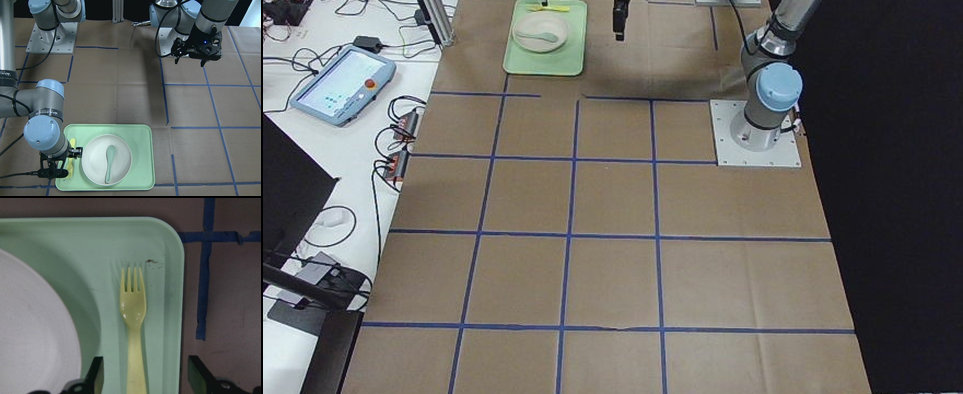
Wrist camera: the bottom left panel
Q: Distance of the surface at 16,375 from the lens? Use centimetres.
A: 19.2 centimetres.
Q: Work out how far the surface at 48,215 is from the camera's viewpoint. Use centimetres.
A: 16.7 centimetres.
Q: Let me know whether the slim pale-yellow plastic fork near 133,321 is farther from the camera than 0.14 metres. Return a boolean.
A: True
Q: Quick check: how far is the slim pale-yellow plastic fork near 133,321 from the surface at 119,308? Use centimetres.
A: 1.9 centimetres.
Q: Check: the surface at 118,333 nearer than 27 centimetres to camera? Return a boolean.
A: True
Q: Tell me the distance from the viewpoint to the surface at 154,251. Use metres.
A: 0.177 metres.
